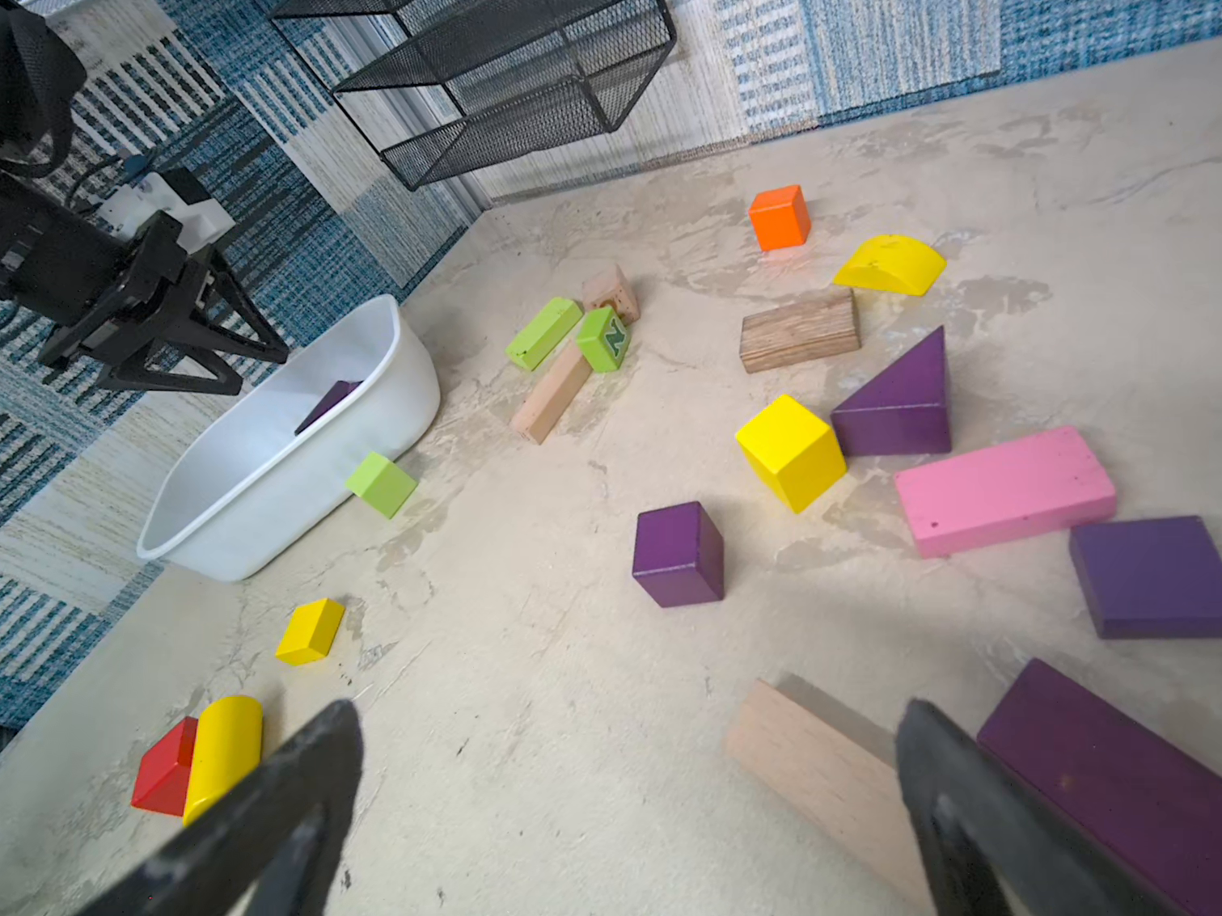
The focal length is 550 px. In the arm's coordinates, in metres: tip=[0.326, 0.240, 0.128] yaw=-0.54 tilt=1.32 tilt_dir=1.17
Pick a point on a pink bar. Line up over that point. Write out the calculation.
Pink bar: at (1002, 491)
Where the gripper would land: (806, 875)
Error right in the image ≈ 0.094 m
Error up in the image ≈ 0.092 m
Image right, in the arm's axes = (cos(yaw), sin(yaw)) = (cos(-0.54), sin(-0.54)) = (0.858, -0.514)
Image up, in the arm's axes = (-sin(yaw), cos(yaw)) = (0.514, 0.858)
Move = error right × image right + error up × image up = 0.094 × (0.858, -0.514) + 0.092 × (0.514, 0.858) = (0.128, 0.031) m
New position = tip + move = (0.326, 0.240) + (0.128, 0.031) = (0.454, 0.271) m
Distance to move = √(0.128² + 0.031²) = 0.132 m
Lined up before moving (within 0.02 m)? 0.132 ≥ 0.02, so no
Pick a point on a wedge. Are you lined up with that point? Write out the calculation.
Wedge: at (895, 407)
Where the gripper would land: (806, 875)
Error right in the image ≈ 0.073 m
Error up in the image ≈ 0.128 m
Image right, in the arm's axes = (cos(yaw), sin(yaw)) = (cos(-0.54), sin(-0.54)) = (0.858, -0.514)
Image up, in the arm's axes = (-sin(yaw), cos(yaw)) = (0.514, 0.858)
Move = error right × image right + error up × image up = 0.073 × (0.858, -0.514) + 0.128 × (0.514, 0.858) = (0.128, 0.072) m
New position = tip + move = (0.326, 0.240) + (0.128, 0.072) = (0.454, 0.312) m
Distance to move = √(0.128² + 0.072²) = 0.147 m
Lined up (within 0.02 m)? 0.147 ≥ 0.02, so no
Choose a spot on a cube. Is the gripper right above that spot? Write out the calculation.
Cube: at (679, 552)
Where the gripper would land: (806, 875)
Error right in the image ≈ -0.021 m
Error up in the image ≈ 0.093 m
Image right, in the arm's axes = (cos(yaw), sin(yaw)) = (cos(-0.54), sin(-0.54)) = (0.858, -0.514)
Image up, in the arm's axes = (-sin(yaw), cos(yaw)) = (0.514, 0.858)
Move = error right × image right + error up × image up = -0.021 × (0.858, -0.514) + 0.093 × (0.514, 0.858) = (0.030, 0.091) m
New position = tip + move = (0.326, 0.240) + (0.030, 0.091) = (0.356, 0.331) m
Distance to move = √(0.030² + 0.091²) = 0.096 m
Lined up (within 0.02 m)? 0.096 ≥ 0.02, so no
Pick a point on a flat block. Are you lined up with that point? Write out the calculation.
Flat block: at (1156, 575)
Where the gripper would land: (806, 875)
Error right in the image ≈ 0.118 m
Error up in the image ≈ 0.054 m
Image right, in the arm's axes = (cos(yaw), sin(yaw)) = (cos(-0.54), sin(-0.54)) = (0.858, -0.514)
Image up, in the arm's axes = (-sin(yaw), cos(yaw)) = (0.514, 0.858)
Move = error right × image right + error up × image up = 0.118 × (0.858, -0.514) + 0.054 × (0.514, 0.858) = (0.129, -0.014) m
New position = tip + move = (0.326, 0.240) + (0.129, -0.014) = (0.455, 0.226) m
Distance to move = √(0.129² + (-0.014)²) = 0.130 m
Lined up (within 0.02 m)? 0.130 ≥ 0.02, so no
